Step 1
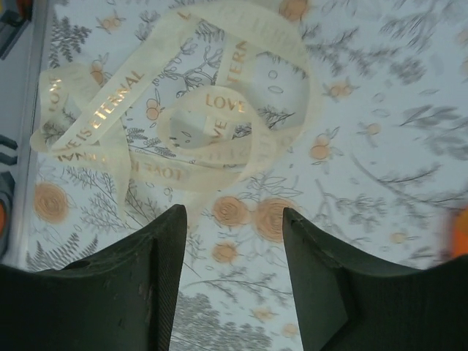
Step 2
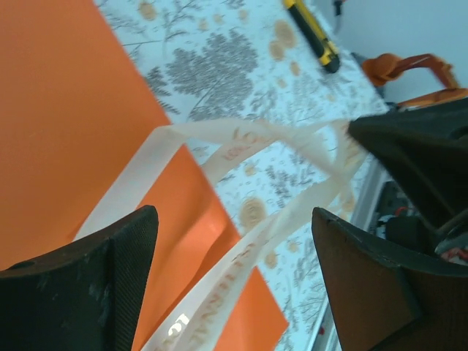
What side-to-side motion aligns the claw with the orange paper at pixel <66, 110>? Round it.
left 12 centimetres
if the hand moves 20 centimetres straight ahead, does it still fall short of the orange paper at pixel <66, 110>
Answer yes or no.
no
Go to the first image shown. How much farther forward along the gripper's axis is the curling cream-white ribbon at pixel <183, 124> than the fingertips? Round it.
approximately 10 centimetres
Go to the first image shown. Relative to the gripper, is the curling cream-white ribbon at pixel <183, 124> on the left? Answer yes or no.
yes
